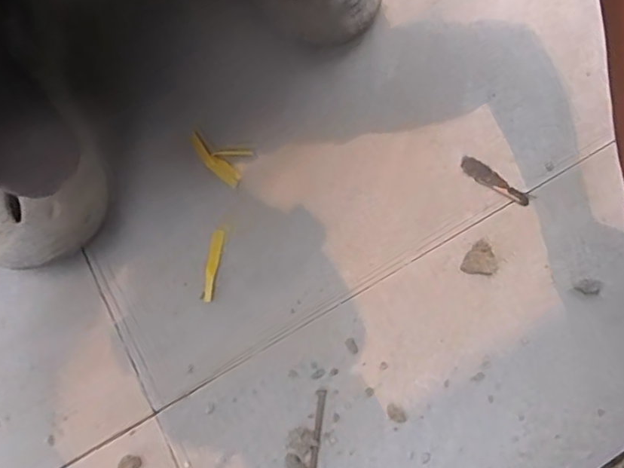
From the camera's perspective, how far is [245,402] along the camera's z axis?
1.365ft

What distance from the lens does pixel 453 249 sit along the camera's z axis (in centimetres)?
42.3

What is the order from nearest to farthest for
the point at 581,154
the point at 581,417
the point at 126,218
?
the point at 581,417, the point at 581,154, the point at 126,218

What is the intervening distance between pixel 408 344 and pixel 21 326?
0.959ft

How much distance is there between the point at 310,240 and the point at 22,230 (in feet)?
0.676

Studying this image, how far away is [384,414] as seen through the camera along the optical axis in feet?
1.309

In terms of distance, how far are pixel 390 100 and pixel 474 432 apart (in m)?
0.273

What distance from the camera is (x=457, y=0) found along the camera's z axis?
1.570ft

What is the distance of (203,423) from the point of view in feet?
1.366

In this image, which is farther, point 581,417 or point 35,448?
point 35,448

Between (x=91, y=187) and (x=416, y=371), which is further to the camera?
(x=91, y=187)

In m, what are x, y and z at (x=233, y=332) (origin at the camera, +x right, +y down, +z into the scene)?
(-0.057, 0.074, 0.430)

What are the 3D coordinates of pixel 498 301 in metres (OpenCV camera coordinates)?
(0.145, 0.052, 0.407)

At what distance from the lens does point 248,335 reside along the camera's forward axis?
42.8 cm

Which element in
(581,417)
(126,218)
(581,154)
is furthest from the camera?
(126,218)

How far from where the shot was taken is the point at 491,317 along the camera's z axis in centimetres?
40.5

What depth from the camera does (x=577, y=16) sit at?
1.477 ft

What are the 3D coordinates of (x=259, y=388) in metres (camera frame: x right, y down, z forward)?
(-0.036, 0.113, 0.415)

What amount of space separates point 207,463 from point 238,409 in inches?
1.60

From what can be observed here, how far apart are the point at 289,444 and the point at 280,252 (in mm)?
141

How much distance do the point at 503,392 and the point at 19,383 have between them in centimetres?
35.4

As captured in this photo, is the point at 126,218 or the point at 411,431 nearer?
the point at 411,431

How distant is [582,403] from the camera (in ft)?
1.252
